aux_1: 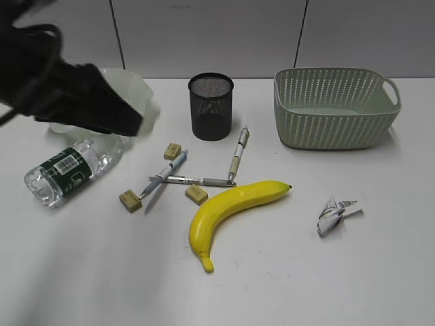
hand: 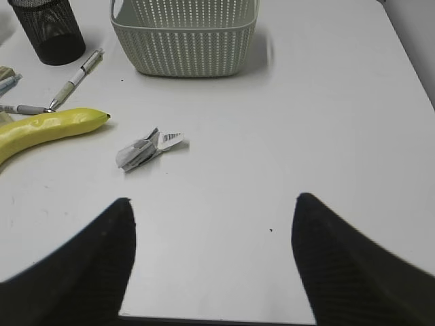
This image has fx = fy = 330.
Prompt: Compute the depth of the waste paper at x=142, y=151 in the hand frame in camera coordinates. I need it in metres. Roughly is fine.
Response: About 0.40 metres

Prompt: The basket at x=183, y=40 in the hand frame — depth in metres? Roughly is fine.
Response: About 0.45 metres

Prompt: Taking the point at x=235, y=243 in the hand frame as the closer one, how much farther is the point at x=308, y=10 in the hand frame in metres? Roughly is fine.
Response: About 0.27 metres

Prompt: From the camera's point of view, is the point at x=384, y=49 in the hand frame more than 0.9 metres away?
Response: Nope

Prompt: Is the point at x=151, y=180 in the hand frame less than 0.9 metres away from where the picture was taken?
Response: Yep

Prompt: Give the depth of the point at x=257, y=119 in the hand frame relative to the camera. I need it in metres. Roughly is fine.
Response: About 0.46 metres

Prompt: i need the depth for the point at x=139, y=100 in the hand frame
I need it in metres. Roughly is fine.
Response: About 0.49 metres

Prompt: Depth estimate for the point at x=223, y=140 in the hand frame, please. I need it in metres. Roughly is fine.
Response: About 0.44 metres

